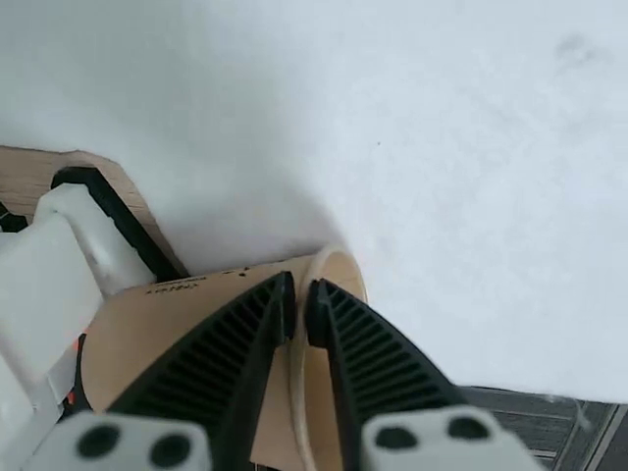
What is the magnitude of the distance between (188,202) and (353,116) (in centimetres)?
7.0

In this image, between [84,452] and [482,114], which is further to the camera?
[482,114]

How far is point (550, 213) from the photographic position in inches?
6.20

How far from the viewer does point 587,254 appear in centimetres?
16.4

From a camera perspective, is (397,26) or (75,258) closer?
(397,26)

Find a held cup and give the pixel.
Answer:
(167,333)

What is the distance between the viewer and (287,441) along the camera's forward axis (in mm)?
132

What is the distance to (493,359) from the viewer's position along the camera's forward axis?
0.192 metres

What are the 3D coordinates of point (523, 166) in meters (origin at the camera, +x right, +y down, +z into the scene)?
(0.072, -0.021, 0.150)

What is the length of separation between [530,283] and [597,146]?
5.6 centimetres

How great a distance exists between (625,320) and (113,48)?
21.3 cm

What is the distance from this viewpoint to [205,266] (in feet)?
0.610

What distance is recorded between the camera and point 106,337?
0.168 m

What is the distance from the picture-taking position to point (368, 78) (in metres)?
0.141

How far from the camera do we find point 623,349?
183 millimetres

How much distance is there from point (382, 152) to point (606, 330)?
0.118 meters

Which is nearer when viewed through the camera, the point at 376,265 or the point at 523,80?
the point at 523,80

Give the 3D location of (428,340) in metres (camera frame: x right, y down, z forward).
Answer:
(0.051, 0.048, 0.191)
